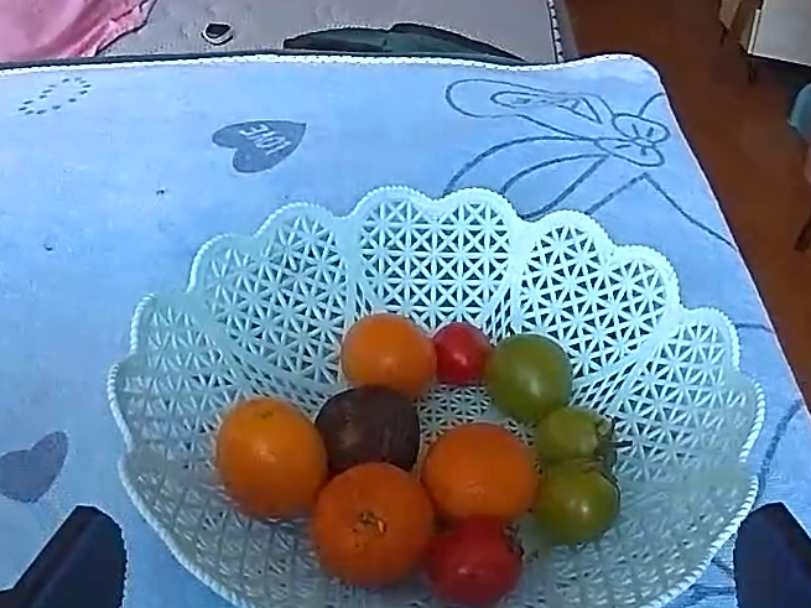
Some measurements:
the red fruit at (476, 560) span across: 2.9 cm
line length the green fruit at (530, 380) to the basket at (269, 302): 11.1 cm
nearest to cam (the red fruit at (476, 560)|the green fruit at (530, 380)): The red fruit
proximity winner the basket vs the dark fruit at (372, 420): The dark fruit
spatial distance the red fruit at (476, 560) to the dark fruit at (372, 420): 6.3 cm
